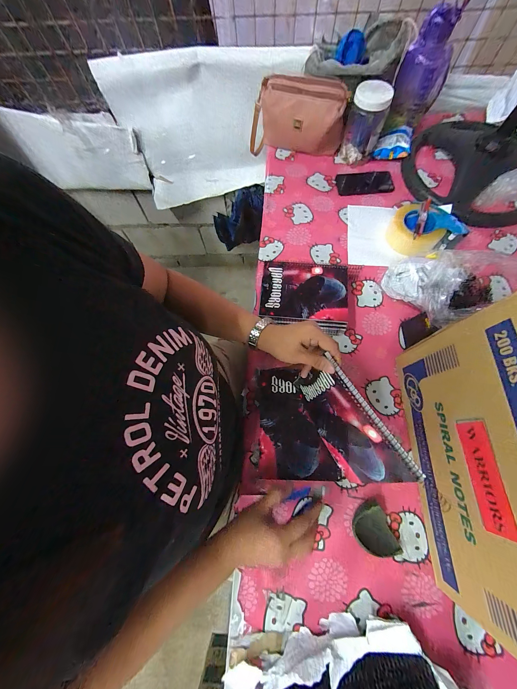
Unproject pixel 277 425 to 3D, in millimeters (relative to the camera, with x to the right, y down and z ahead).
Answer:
(36, 157, 445)

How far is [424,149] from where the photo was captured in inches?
30.59

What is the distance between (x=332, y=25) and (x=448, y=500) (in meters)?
1.211

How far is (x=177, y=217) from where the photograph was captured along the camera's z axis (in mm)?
1162

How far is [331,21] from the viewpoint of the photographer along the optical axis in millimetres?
694

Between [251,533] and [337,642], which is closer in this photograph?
[251,533]

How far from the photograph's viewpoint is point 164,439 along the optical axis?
0.229 m

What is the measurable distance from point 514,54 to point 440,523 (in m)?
1.310

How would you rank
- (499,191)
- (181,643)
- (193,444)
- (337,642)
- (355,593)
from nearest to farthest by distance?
(193,444), (337,642), (355,593), (499,191), (181,643)

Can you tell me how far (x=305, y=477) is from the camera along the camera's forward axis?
1.341 feet

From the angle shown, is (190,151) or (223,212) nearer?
(190,151)

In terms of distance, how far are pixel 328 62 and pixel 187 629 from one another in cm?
199.6

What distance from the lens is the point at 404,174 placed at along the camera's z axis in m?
0.729

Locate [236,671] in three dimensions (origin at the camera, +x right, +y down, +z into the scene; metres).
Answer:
(-0.033, 0.510, 0.352)

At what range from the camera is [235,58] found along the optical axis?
72.0 cm

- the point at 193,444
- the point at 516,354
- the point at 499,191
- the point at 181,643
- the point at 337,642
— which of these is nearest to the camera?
the point at 193,444

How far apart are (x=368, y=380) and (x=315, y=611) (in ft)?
1.390

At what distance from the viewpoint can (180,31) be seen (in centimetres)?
69.8

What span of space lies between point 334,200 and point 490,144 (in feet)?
1.421

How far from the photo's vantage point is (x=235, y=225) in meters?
1.102

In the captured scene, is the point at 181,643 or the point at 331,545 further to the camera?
the point at 181,643

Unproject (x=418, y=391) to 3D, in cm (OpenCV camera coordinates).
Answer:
(31.1, 9.4, 45.1)

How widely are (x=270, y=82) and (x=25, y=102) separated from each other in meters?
0.799
